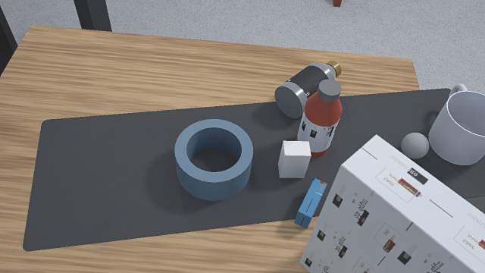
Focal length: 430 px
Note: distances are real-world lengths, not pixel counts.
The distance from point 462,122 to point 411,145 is 13 cm.
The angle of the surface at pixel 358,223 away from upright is 0°.
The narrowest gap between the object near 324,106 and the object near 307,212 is 6 cm.
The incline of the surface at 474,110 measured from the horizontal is 89°.
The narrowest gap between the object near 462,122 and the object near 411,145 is 2 cm.
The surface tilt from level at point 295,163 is 90°.
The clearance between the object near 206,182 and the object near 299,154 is 4 cm.
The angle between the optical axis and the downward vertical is 38°.
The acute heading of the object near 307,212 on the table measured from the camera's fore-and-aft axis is 23°.
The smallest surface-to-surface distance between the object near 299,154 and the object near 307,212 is 2 cm.
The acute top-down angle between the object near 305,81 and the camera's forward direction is 41°.
